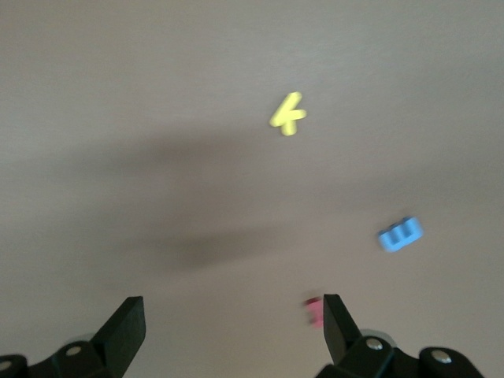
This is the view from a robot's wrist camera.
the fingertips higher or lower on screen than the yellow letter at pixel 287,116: lower
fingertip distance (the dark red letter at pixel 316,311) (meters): 0.184
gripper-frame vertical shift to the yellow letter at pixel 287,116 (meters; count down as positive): -0.112
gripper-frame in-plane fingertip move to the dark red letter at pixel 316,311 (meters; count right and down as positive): (0.078, 0.084)
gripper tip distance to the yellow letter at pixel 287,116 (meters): 0.165
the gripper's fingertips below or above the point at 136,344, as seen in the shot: above
